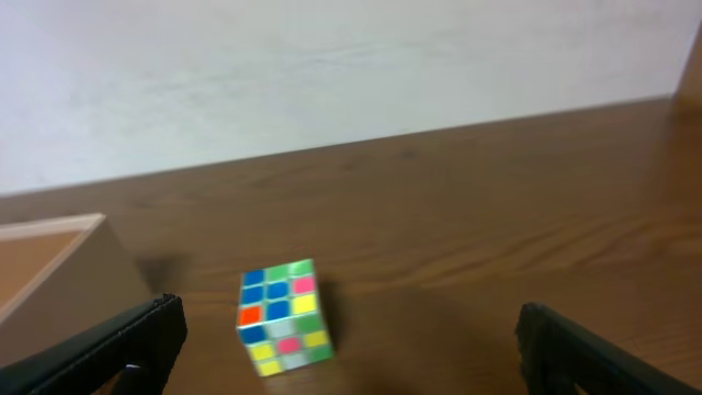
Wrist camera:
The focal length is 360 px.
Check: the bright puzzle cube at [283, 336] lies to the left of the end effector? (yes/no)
yes
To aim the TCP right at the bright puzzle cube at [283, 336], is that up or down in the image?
down
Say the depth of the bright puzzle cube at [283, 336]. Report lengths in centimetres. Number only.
24.7
